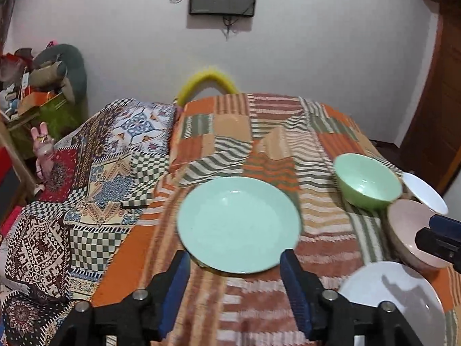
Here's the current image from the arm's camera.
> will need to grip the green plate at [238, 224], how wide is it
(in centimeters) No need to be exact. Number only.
18
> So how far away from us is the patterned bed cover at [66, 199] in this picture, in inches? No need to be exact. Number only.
19
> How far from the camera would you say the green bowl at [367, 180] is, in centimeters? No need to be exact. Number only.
37
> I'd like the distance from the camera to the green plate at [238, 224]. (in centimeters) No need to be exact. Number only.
32
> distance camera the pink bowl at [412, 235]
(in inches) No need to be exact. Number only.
11
